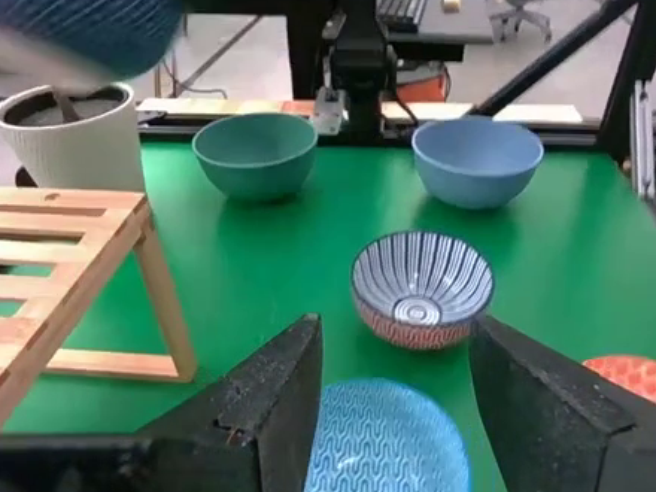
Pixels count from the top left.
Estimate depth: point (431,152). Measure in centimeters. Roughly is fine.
60 centimeters

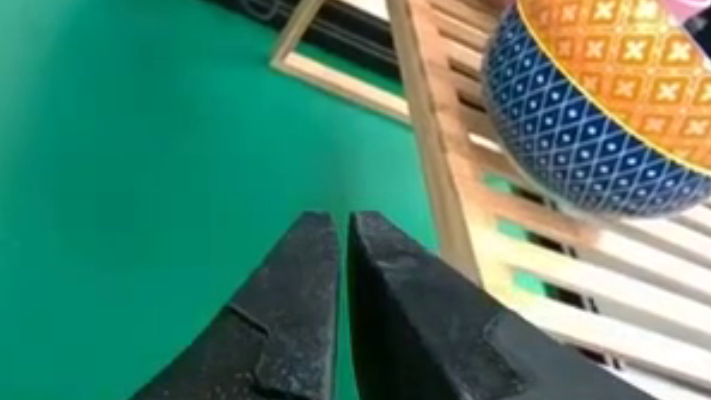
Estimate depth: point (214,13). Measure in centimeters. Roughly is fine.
63 centimeters

